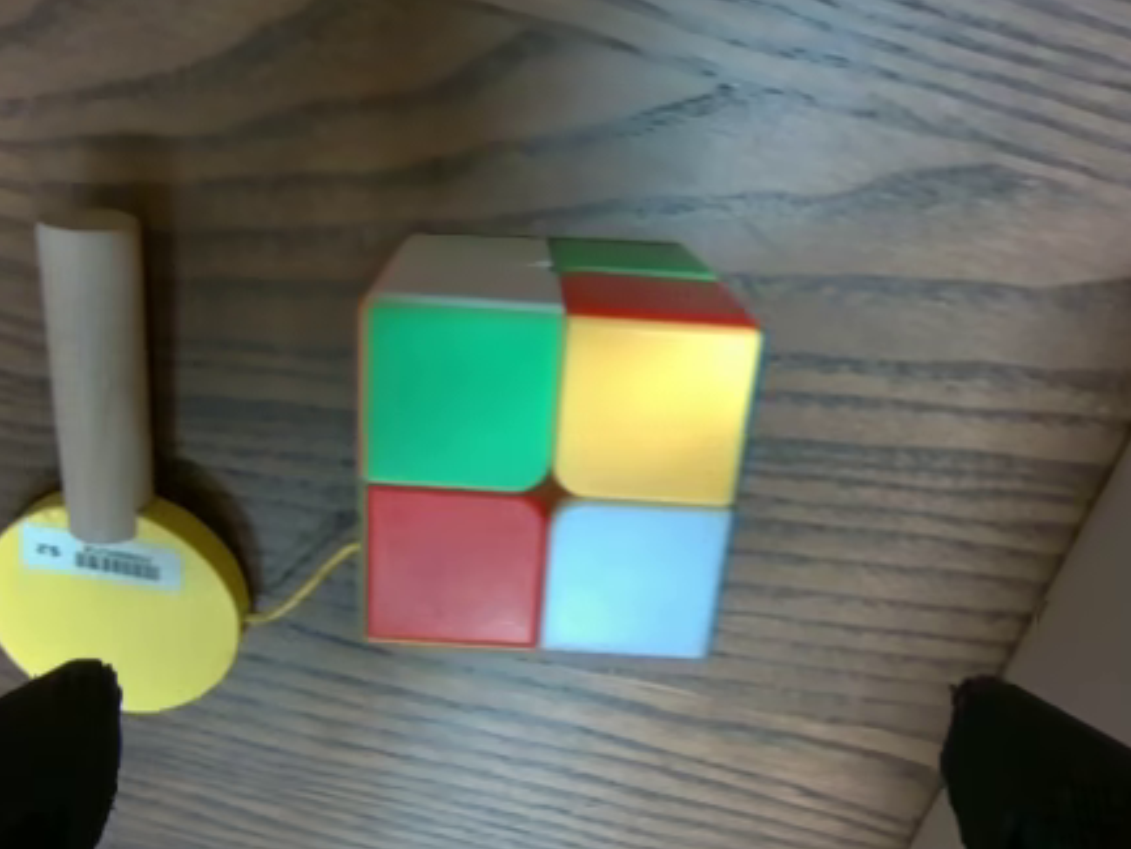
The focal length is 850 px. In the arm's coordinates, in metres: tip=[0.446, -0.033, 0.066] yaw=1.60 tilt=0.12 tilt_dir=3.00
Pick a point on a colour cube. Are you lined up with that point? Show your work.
Colour cube: at (557, 445)
Where the gripper would land: (527, 602)
Offset right in the picture ≈ 0.004 m
Offset up in the picture ≈ 0.023 m
Picture right, in the arm's axes = (cos(yaw), sin(yaw)) = (cos(1.60), sin(1.60)) = (-0.029, 1.000)
Picture up, in the arm's axes = (-sin(yaw), cos(yaw)) = (-1.000, -0.029)
Move = offset right × picture right + offset up × picture up = 0.004 × (-0.029, 1.000) + 0.023 × (-1.000, -0.029) = (-0.023, 0.003) m
Target = tip + move = (0.446, -0.033) + (-0.023, 0.003) = (0.423, -0.030) m
Length of the move = √((-0.023)² + 0.003²) = 0.023 m
Lined up (within 0.02 m)? 0.023 ≥ 0.02, so no
